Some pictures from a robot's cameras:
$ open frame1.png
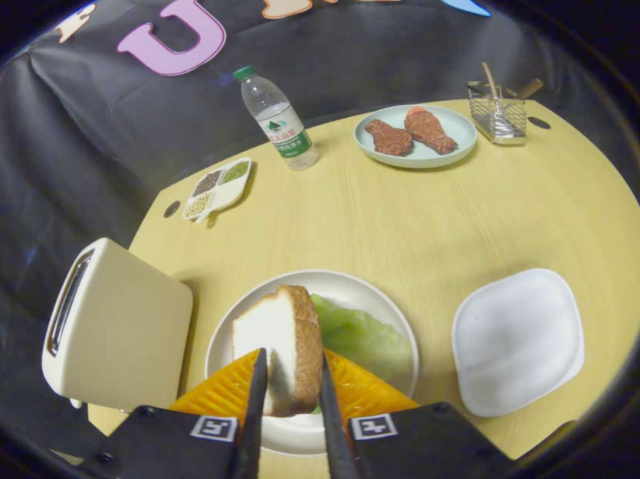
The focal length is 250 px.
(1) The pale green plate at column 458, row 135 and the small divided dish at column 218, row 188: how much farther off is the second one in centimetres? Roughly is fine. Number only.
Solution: 13
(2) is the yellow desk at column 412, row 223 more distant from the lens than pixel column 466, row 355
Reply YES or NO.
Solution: YES
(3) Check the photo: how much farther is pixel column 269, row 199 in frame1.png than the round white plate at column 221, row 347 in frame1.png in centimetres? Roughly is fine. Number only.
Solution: 19
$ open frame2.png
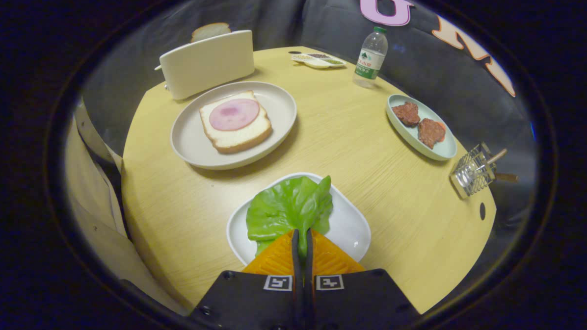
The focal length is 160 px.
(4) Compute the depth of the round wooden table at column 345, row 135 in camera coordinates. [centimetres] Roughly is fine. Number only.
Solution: 25
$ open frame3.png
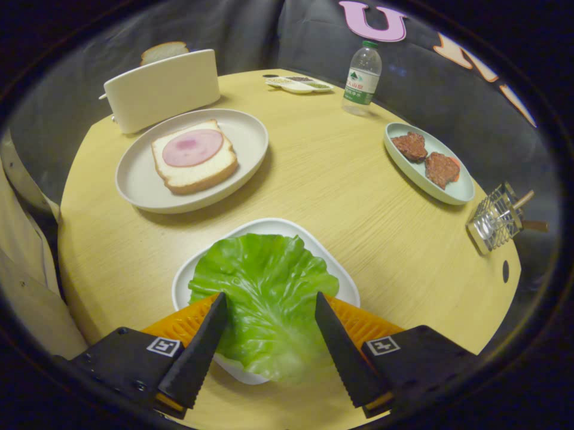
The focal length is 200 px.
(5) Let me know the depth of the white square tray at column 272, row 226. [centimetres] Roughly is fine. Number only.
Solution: 19
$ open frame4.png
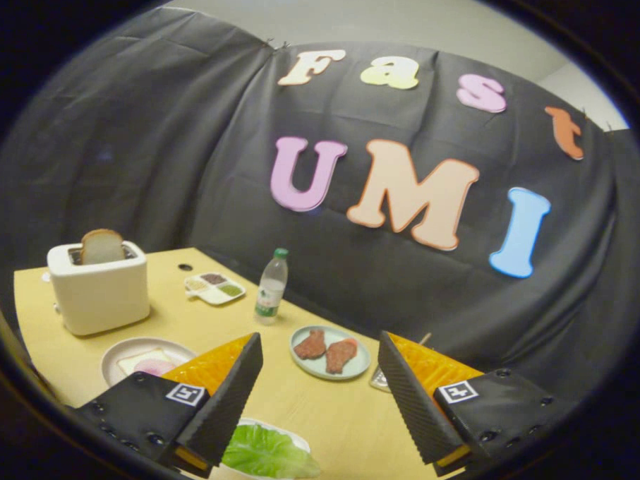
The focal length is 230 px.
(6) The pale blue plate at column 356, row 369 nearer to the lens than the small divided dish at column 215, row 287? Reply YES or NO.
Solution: YES
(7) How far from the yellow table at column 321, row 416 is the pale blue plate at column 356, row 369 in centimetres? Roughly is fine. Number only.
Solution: 18
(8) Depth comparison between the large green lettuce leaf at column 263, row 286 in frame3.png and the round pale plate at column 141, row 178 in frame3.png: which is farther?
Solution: round pale plate
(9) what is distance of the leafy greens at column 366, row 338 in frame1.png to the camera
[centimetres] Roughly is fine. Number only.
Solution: 20
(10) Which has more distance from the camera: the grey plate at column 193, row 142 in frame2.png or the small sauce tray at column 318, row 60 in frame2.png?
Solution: small sauce tray
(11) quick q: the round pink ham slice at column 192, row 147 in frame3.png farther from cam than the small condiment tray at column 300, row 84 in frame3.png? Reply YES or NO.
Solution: NO
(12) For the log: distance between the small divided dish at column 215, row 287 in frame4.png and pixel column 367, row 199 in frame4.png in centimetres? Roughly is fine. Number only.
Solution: 54
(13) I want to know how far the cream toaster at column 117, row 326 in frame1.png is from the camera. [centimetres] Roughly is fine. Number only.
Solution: 18
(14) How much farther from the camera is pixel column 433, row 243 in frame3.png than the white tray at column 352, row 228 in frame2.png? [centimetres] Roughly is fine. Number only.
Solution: 4
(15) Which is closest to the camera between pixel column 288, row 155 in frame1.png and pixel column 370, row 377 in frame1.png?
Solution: pixel column 370, row 377 in frame1.png
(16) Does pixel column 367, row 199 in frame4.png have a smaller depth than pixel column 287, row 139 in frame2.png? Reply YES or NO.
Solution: NO
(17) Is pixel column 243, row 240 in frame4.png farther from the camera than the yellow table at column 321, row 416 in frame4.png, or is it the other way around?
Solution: pixel column 243, row 240 in frame4.png
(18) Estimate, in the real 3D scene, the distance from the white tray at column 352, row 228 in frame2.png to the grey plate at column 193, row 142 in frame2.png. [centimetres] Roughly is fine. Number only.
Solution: 26
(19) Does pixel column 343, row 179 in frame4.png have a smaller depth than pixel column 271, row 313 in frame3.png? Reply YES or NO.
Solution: NO
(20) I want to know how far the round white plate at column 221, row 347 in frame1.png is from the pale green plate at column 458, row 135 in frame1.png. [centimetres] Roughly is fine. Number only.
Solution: 48
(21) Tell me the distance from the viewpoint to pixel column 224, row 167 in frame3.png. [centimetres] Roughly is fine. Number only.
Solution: 20
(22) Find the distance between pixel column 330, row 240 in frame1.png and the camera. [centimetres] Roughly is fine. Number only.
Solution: 30
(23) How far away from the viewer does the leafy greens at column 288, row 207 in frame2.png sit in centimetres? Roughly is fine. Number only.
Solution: 15
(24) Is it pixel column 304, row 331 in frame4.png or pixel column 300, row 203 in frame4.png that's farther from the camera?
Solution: pixel column 300, row 203 in frame4.png
